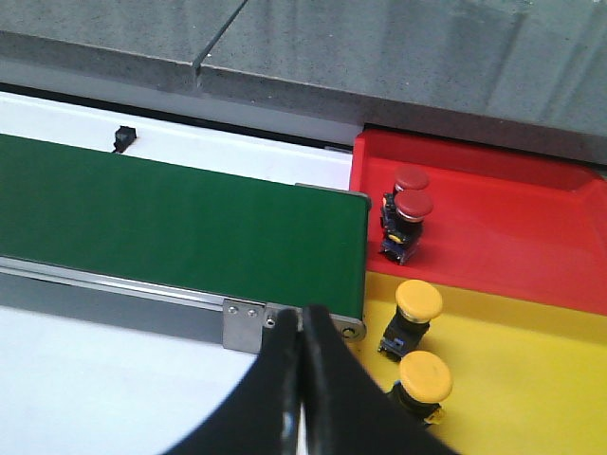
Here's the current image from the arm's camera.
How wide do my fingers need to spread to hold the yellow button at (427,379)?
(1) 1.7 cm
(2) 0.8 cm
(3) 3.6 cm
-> 3
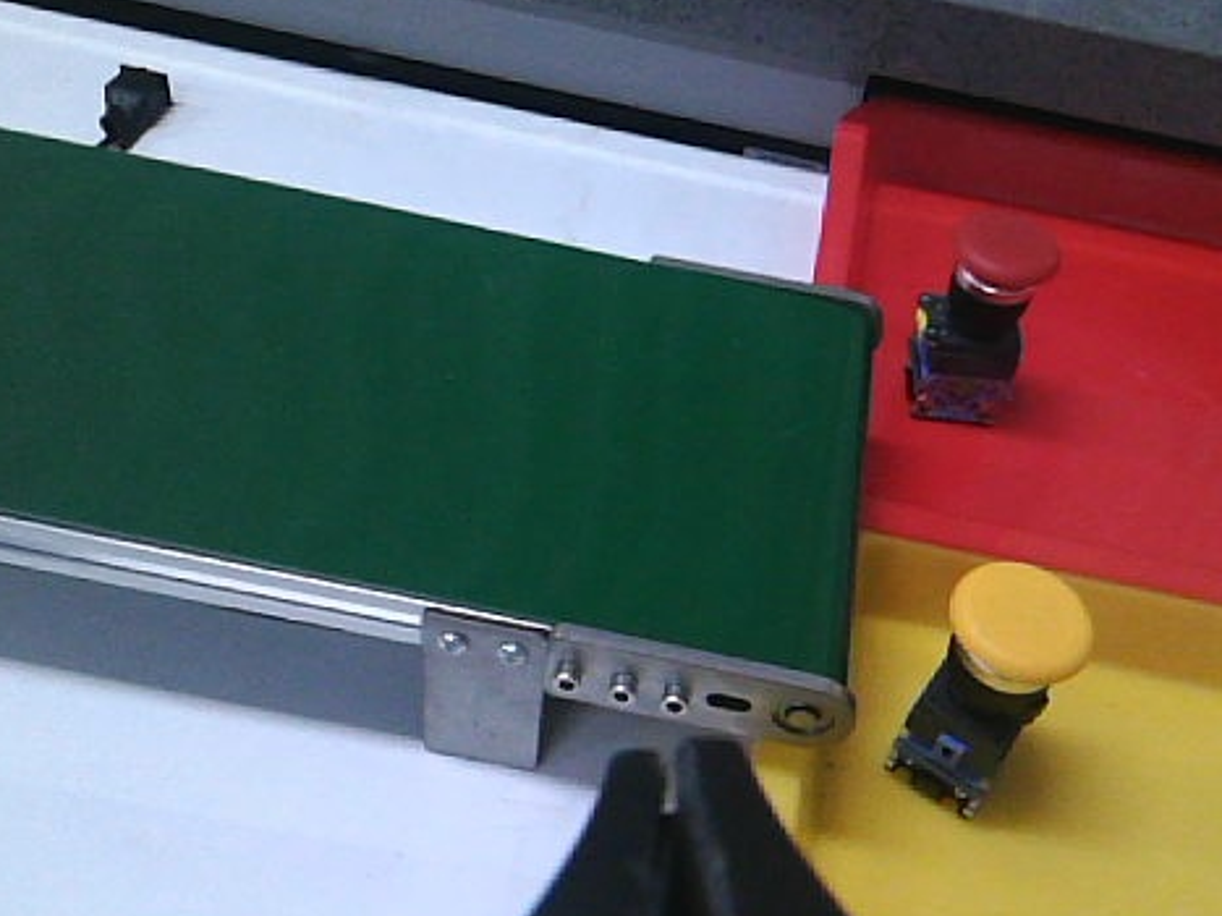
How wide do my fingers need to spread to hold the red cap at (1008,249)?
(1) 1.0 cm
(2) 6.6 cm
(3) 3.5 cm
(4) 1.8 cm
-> 3
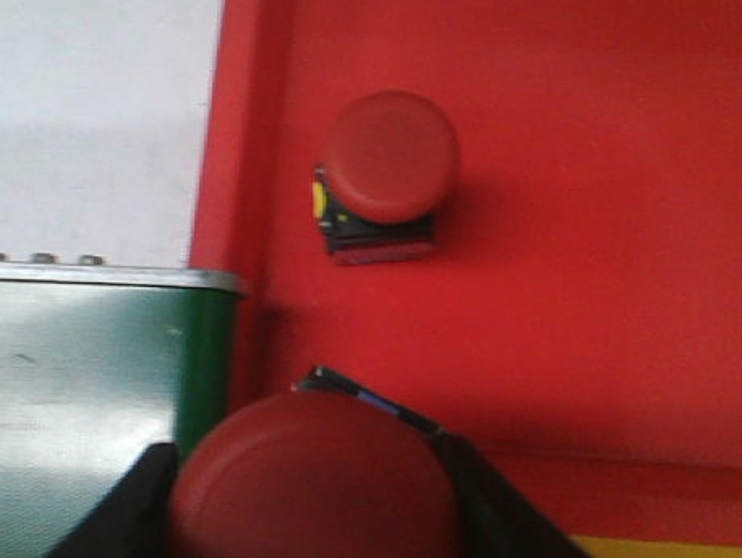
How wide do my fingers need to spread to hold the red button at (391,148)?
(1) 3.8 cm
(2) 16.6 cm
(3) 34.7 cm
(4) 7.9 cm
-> 1
